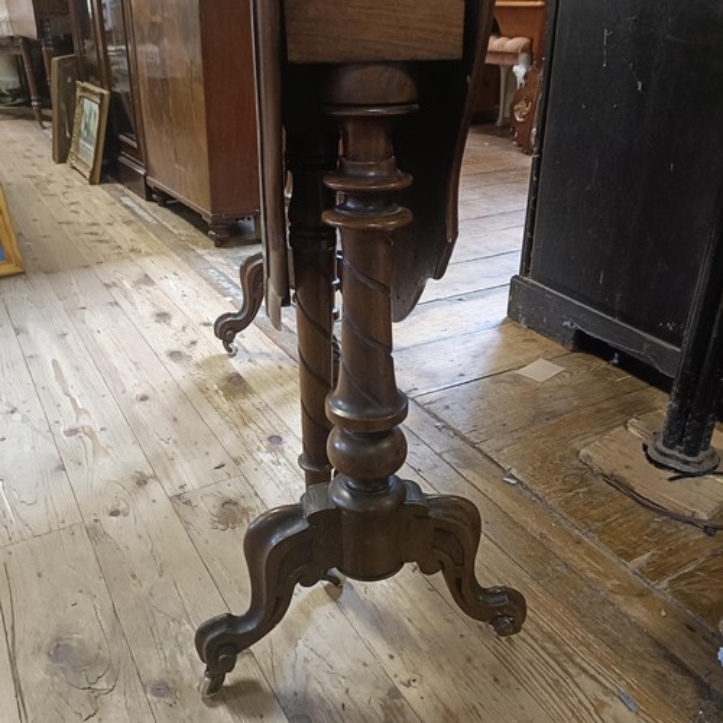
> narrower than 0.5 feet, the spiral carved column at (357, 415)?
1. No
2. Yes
2. Yes
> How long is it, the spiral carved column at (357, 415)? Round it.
2 feet
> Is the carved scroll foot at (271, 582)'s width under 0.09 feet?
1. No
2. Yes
1. No
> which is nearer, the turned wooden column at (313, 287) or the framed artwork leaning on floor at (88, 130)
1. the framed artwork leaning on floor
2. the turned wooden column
2. the turned wooden column
